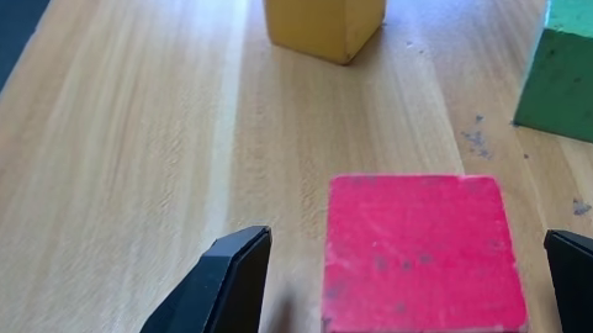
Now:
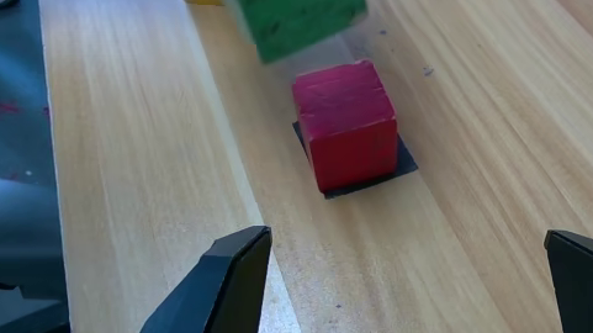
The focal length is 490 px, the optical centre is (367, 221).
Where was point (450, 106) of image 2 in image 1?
out of view
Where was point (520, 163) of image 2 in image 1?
out of view
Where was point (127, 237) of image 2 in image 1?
out of view
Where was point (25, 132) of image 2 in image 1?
hidden
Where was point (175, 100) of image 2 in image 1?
[161, 148]
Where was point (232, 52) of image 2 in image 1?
[276, 97]
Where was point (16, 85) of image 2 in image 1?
hidden
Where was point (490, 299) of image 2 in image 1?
out of view
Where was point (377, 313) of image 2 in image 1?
out of view
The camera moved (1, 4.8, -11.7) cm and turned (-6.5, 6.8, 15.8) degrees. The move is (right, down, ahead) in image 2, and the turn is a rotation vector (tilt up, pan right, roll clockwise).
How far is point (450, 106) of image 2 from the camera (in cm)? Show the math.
In image 1: out of view, so can't triangulate
Depth ≈ 26.4 cm
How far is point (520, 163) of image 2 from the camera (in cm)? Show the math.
In image 1: out of view, so can't triangulate
Depth ≈ 24.2 cm
